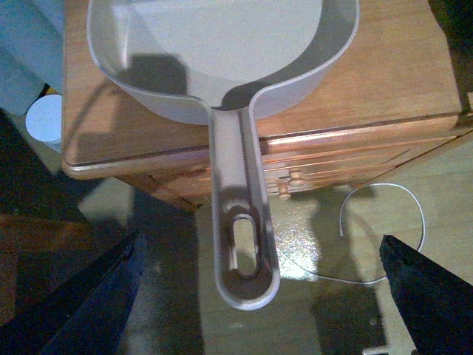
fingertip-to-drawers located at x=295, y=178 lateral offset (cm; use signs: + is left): -7.7
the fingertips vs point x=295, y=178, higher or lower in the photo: lower
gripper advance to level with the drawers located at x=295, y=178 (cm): 29.3
